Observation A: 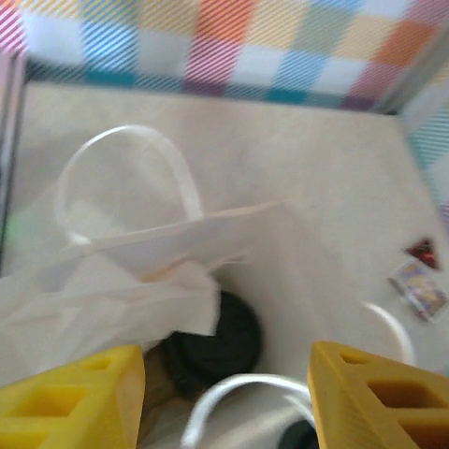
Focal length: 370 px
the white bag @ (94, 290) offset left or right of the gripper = left by 0.076 metres
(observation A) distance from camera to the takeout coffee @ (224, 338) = 0.329 metres
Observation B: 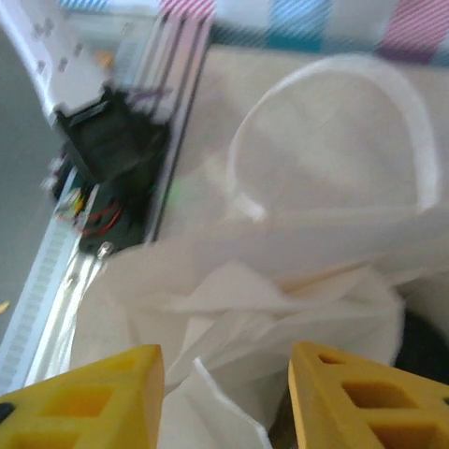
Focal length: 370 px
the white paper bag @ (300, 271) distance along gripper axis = 0.081 metres
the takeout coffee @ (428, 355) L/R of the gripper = right
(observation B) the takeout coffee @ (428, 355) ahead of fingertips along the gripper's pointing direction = 0.112 metres
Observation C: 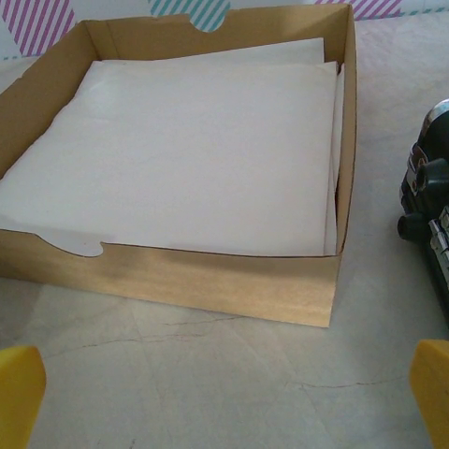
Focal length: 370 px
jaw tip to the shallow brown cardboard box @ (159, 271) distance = 0.067 metres
